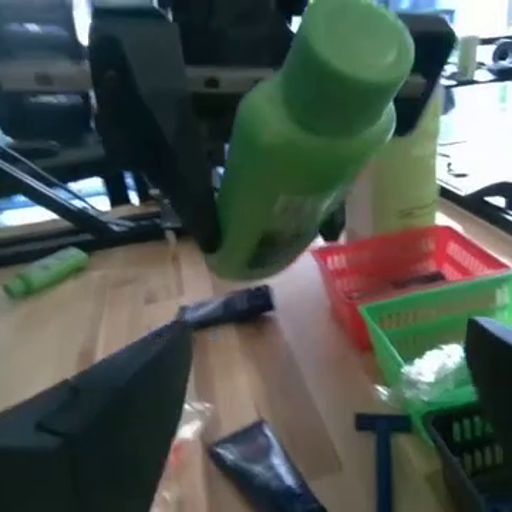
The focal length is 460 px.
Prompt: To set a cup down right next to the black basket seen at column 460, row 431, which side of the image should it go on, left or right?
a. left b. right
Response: b

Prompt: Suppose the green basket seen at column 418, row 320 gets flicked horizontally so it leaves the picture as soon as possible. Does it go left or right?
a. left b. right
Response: b

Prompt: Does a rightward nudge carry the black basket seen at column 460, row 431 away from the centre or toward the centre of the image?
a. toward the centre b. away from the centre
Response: b

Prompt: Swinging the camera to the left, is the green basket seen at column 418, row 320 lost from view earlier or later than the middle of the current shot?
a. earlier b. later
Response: a

